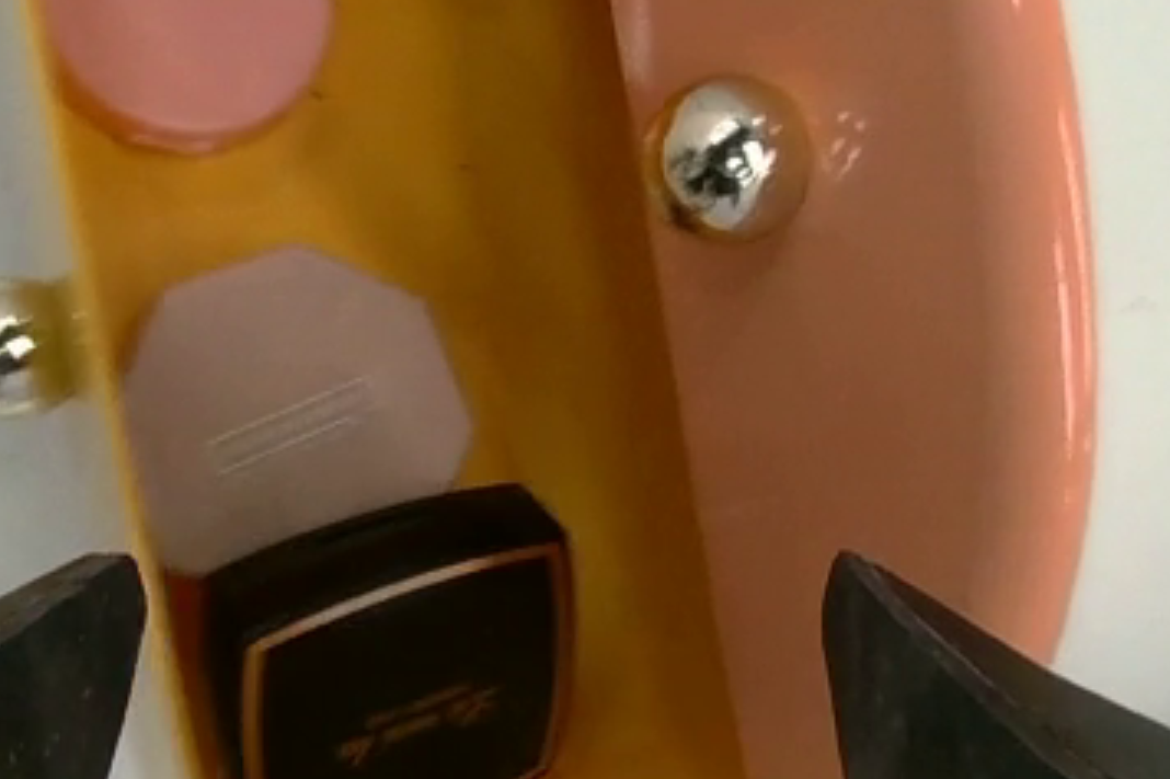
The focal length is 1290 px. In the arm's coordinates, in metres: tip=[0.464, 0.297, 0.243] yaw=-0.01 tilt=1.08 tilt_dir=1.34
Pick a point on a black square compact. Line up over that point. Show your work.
Black square compact: pixel (396, 685)
Spot straight below the gripper: (335, 602)
Error right in the picture: about 0.013 m
Error up in the picture: about -0.014 m
Picture right, in the arm's axes = (cos(yaw), sin(yaw)) = (cos(-0.01), sin(-0.01)) = (1.000, -0.010)
Picture up, in the arm's axes = (-sin(yaw), cos(yaw)) = (0.010, 1.000)
Move = error right * picture right + error up * picture up = 0.013 * (1.000, -0.010) + (-0.014) * (0.010, 1.000) = (0.013, -0.014) m
New position = tip + move = (0.464, 0.297) + (0.013, -0.014) = (0.477, 0.283) m
Length of the move = sqrt(0.013^2 + (-0.014)^2) = 0.019 m
Lined up before moving (within 0.02 m)? 0.019 < 0.02, so yes
